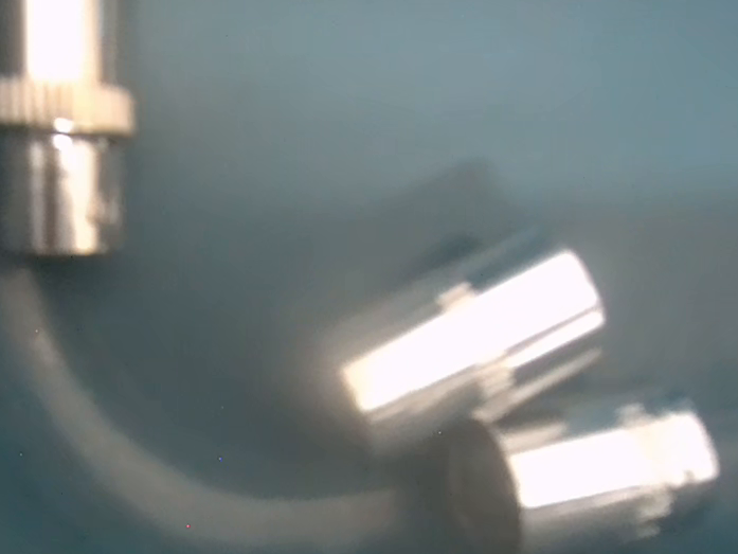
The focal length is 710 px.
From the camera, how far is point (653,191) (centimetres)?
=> 9.2
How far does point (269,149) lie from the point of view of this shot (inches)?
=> 3.1
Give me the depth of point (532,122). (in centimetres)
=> 8.7
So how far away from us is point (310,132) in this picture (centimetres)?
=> 7.9
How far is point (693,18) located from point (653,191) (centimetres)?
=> 1.6
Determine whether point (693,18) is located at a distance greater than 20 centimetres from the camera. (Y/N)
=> N
